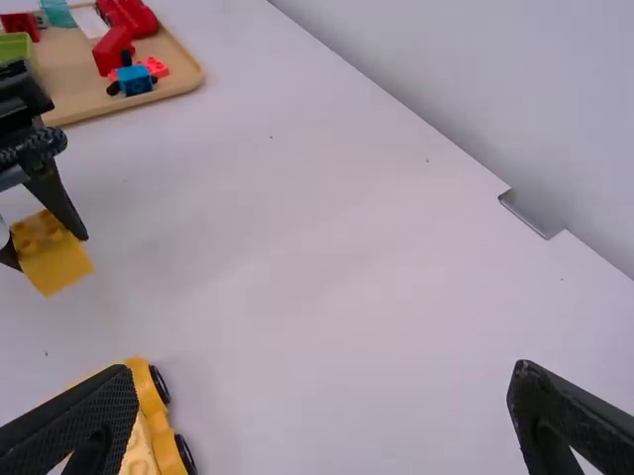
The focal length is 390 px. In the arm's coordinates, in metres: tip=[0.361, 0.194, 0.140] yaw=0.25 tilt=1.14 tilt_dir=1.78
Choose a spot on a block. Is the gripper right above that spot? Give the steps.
Block: at (53, 259)
Where the gripper would land: below the picture
Gap right in the picture ≈ -0.152 m
Gap up in the picture ≈ 0.105 m
Picture right, in the arm's axes = (cos(yaw), sin(yaw)) = (cos(0.25), sin(0.25)) = (0.969, 0.247)
Picture up, in the arm's axes = (-sin(yaw), cos(yaw)) = (-0.247, 0.969)
Move = gap right · picture right + gap up · picture up = -0.152 · (0.969, 0.247) + 0.105 · (-0.247, 0.969) = (-0.173, 0.064) m
Target = tip + move = (0.361, 0.194) + (-0.173, 0.064) = (0.188, 0.258) m
Distance to move = √((-0.173)² + 0.064²) = 0.184 m
Lined up (within 0.02 m)? 0.184 ≥ 0.02, so no
